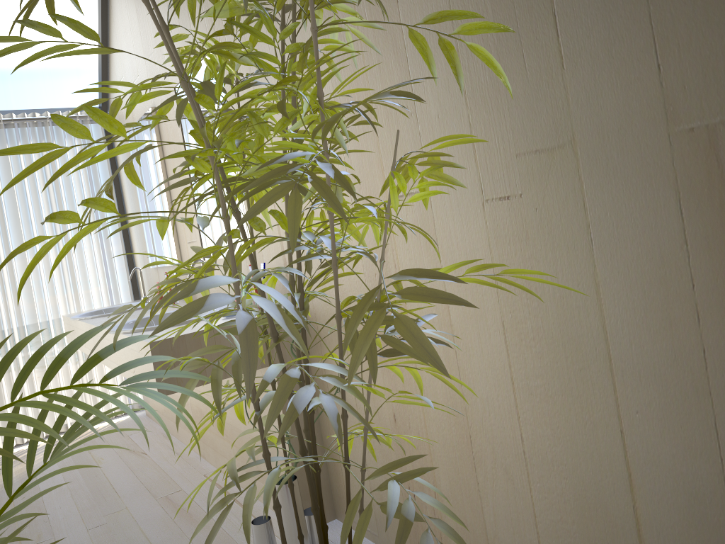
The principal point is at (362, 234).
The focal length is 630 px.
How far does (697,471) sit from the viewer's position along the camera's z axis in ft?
3.41

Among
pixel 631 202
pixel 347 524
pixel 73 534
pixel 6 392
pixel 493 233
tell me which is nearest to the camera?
pixel 347 524

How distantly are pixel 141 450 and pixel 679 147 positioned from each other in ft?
10.8

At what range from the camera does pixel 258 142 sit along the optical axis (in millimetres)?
1006

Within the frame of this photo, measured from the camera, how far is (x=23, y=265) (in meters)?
3.99

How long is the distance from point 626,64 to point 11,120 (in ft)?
13.2

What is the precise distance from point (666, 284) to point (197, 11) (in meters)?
2.26

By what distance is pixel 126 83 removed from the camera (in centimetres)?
105

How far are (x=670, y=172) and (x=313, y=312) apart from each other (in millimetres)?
1382

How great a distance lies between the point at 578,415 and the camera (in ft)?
4.05

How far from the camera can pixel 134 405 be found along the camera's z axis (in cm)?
429

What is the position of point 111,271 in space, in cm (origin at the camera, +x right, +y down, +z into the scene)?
(-171, 25, 428)

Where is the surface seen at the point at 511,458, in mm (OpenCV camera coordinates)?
(338, 508, 1420)

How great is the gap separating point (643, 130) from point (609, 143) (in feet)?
0.22

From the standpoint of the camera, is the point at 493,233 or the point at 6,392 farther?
the point at 6,392

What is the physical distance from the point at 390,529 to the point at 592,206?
1294mm

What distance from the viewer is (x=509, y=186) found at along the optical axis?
1300mm

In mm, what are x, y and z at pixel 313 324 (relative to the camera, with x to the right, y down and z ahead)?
(-171, 313, 2174)

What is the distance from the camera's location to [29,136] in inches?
160

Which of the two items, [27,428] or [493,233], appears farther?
[27,428]

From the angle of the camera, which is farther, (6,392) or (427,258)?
(6,392)

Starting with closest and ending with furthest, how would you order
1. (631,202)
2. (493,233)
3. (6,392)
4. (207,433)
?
(631,202) → (493,233) → (207,433) → (6,392)

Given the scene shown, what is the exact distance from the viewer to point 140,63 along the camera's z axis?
3529 millimetres
